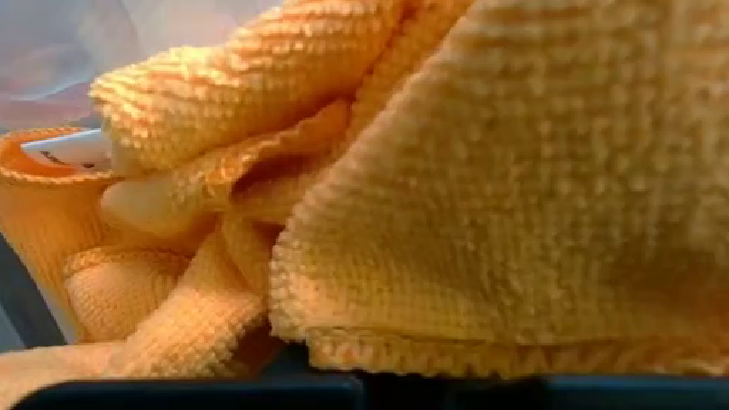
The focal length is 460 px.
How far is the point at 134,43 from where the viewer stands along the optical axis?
15.1 centimetres

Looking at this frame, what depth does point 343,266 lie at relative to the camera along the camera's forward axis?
7.2cm

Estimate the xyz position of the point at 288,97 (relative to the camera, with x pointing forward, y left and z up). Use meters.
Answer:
(0.076, 0.013, 0.018)

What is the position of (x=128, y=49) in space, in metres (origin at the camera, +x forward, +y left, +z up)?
(0.152, 0.080, 0.053)

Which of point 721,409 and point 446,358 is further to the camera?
point 446,358

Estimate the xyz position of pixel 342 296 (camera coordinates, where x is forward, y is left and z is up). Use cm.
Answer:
(7.0, 0.3, -1.4)

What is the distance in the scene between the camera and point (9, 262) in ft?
0.59

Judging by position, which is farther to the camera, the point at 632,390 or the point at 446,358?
the point at 446,358

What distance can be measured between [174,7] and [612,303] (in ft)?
0.48

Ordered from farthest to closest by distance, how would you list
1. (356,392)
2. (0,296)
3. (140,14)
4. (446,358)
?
(0,296)
(140,14)
(446,358)
(356,392)

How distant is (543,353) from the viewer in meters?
0.07

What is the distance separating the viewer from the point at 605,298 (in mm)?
68

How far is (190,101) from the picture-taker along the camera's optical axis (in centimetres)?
7.6

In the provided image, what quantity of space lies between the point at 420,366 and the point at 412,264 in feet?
0.05

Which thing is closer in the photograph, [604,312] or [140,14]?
[604,312]

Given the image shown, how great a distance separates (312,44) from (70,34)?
0.13 metres

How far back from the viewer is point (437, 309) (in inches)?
2.74

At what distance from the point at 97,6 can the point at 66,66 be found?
2.5 cm

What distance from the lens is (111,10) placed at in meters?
0.15

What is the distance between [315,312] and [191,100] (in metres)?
0.04

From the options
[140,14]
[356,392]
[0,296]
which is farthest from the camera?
[0,296]

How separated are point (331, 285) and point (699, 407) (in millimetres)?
47

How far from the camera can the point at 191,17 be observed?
14.6 cm
